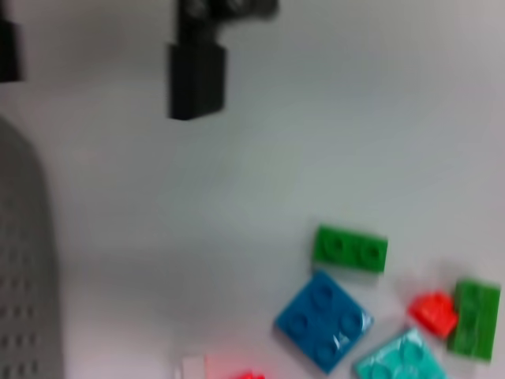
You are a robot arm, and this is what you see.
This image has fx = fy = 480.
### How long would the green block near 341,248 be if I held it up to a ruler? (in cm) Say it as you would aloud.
three centimetres

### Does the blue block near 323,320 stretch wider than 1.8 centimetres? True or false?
true

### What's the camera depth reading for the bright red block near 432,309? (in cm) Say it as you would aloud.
twenty centimetres

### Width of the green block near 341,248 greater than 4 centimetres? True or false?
false

